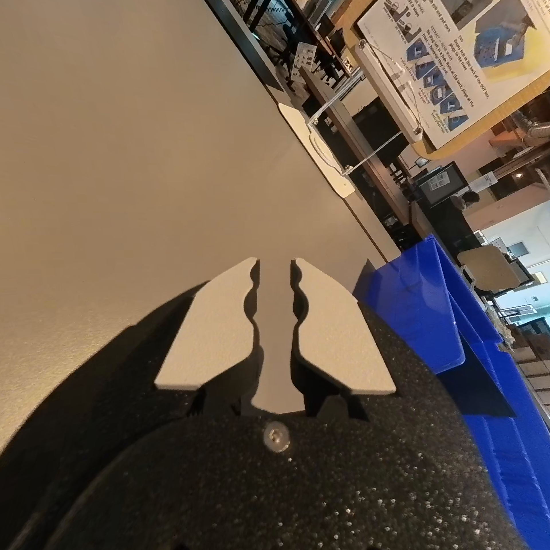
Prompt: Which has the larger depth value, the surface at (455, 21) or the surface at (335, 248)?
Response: The surface at (455, 21).

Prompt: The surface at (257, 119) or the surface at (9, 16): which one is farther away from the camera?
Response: The surface at (257, 119).

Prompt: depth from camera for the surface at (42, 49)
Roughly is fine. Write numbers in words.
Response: Sixteen centimetres.

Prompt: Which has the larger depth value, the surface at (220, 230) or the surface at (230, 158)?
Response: The surface at (230, 158).

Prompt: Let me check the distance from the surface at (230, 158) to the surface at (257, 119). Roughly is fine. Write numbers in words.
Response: Fifteen centimetres.

